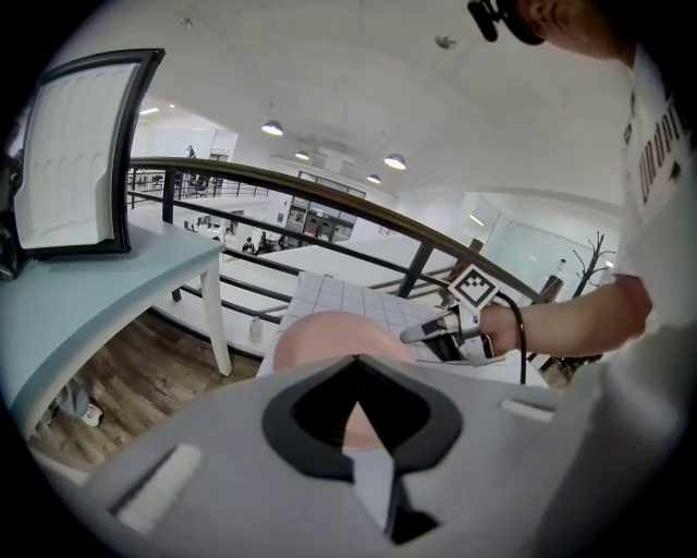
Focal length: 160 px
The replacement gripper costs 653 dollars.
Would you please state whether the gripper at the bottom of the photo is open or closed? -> The gripper's dark fingers appear to be closed, with their tips meeting.
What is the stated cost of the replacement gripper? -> The stated cost of the replacement gripper is 653 dollars.
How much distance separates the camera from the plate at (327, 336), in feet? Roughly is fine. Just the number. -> 1
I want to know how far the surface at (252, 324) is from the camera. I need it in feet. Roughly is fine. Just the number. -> 3
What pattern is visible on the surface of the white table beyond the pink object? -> A grid of square tiles
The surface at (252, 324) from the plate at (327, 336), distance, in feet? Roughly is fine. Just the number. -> 3
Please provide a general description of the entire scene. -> The photo shows a wide-angle view of an upper level with a wooden floor, bordered by a railing that overlooks a bright indoor space with hanging lamps. A person in a white shirt stands on the right with a device bearing a black-and-white marker at the hand, near a round pink object and a white table. A pale blue table on the left supports a black-framed item with a white interior.
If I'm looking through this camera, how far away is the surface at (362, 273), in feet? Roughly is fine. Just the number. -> 8
